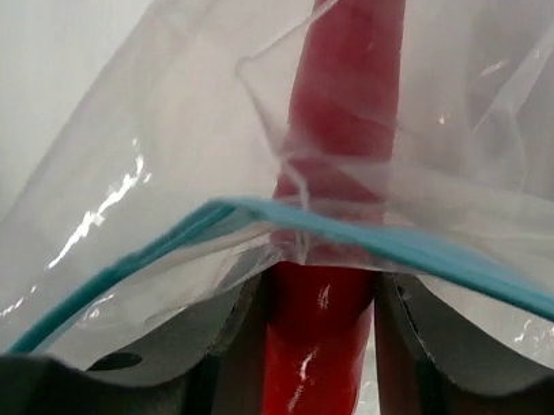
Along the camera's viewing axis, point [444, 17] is 15.4 cm out.
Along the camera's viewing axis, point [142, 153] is 25.0 cm out.
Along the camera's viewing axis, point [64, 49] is 26.0 cm out.
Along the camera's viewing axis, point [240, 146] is 22.6 cm out.
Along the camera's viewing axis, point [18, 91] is 29.2 cm out.
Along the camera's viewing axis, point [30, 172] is 31.1 cm out.
